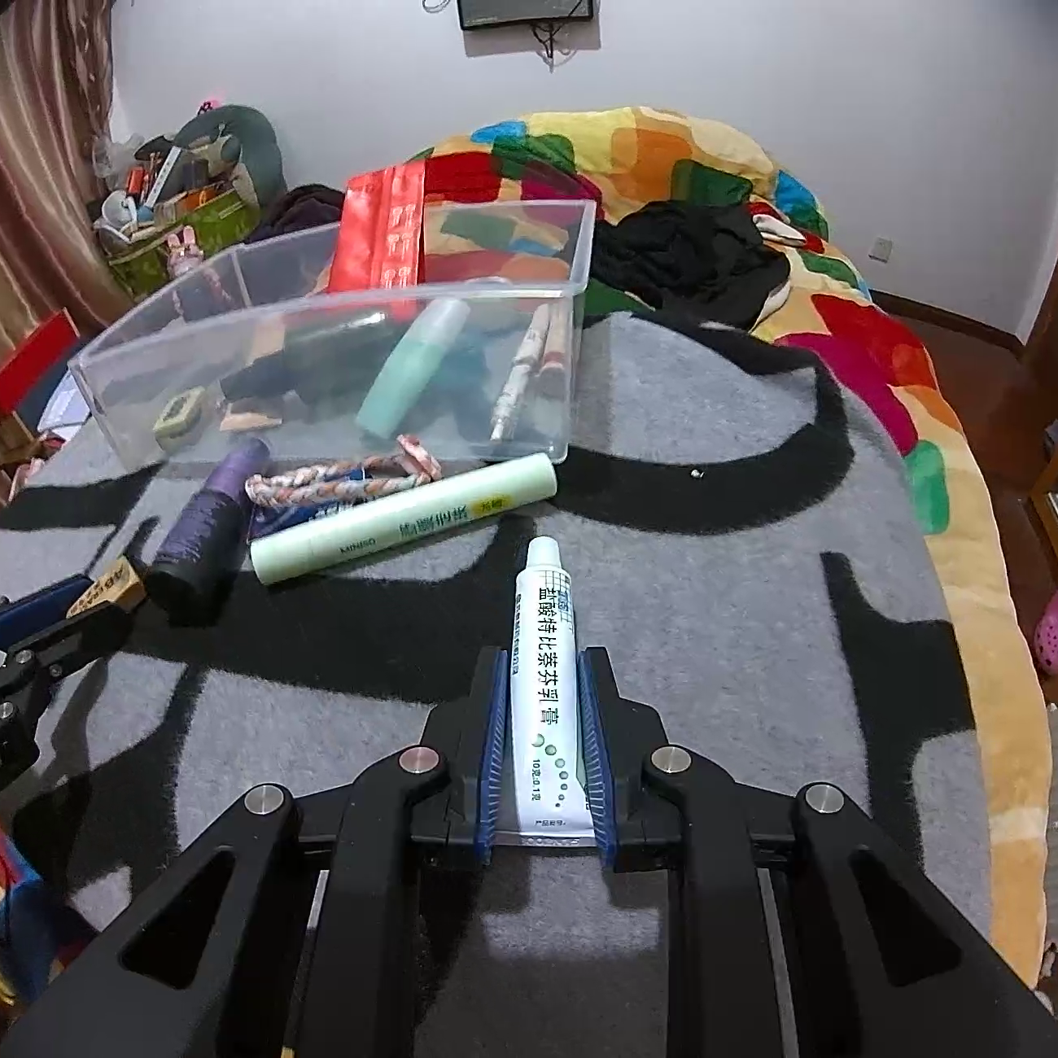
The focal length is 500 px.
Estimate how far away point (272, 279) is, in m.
0.280
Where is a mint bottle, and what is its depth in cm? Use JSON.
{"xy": [417, 367], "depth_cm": 16.2}
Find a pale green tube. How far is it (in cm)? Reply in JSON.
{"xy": [404, 518], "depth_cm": 15.8}
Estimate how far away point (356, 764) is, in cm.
11.4
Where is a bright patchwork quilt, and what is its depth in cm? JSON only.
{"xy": [710, 163], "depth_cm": 62.5}
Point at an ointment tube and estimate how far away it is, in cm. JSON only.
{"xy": [547, 668], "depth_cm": 11.2}
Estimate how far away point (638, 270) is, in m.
0.524
